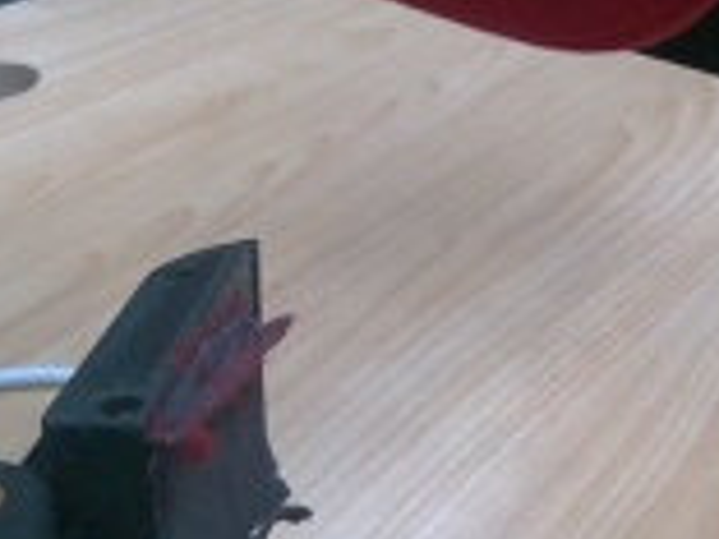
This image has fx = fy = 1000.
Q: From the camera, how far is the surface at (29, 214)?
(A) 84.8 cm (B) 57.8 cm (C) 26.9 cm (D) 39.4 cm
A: D
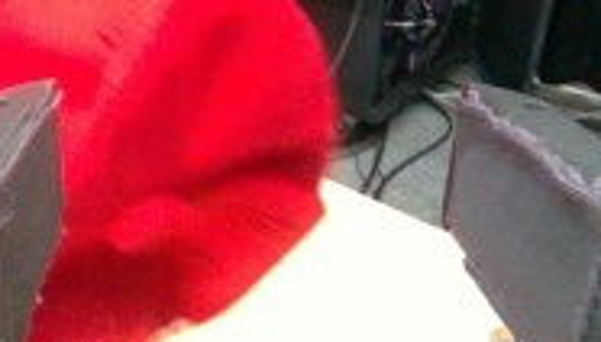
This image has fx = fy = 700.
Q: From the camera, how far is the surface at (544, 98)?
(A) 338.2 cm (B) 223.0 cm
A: B
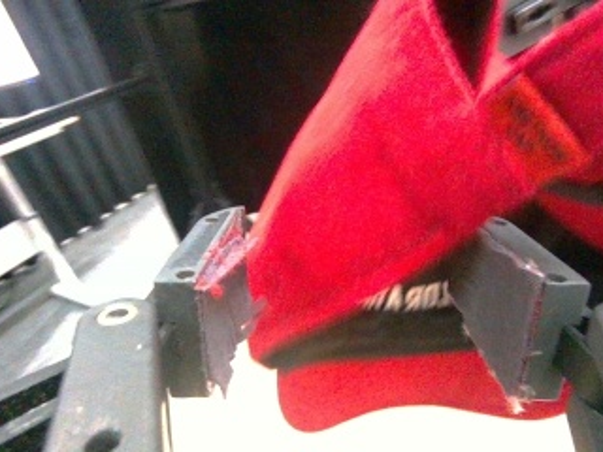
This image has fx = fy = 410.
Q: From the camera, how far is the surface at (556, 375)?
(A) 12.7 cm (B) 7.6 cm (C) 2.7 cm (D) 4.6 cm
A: B
